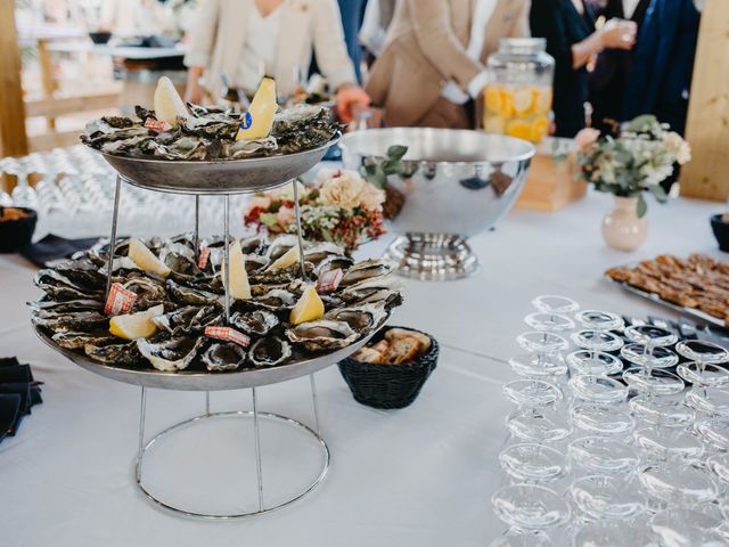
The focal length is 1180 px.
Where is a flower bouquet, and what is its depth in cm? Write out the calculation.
Position in the image: (322, 210)
Edge pixels: (245, 211), (382, 209)
Span in pixels = √((382 - 245)² + (211 - 209)²) = 137 px
Physical span ≈ 22.9 cm
Distance from the camera = focal length · physical span / span in pixels = 1180 · 22.9 / 137 = 197.2 cm
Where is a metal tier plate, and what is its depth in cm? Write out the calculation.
Position in the image: (207, 377)
Edge pixels: (50, 347), (375, 333)
Span in pixels = √((375 - 50)² + (347 - 333)²) = 325 px
Physical span ≈ 35.1 cm
Distance from the camera = focal length · physical span / span in pixels = 1180 · 35.1 / 325 = 127.4 cm
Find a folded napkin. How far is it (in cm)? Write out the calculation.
Position in the image: (55, 248)
Edge pixels: (21, 255), (98, 239)
Span in pixels = √((98 - 21)² + (255 - 239)²) = 79 px
Physical span ≈ 14.4 cm
Distance from the camera = focal length · physical span / span in pixels = 1180 · 14.4 / 79 = 215.1 cm
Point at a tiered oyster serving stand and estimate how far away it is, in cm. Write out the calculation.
Position in the image: (216, 381)
Edge pixels: (206, 162), (230, 517)
Span in pixels = √((230 - 206)² + (517 - 162)²) = 356 px
Physical span ≈ 38.5 cm
Distance from the camera = focal length · physical span / span in pixels = 1180 · 38.5 / 356 = 127.6 cm
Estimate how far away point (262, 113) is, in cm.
131.1
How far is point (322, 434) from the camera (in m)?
1.530
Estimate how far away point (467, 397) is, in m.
1.642
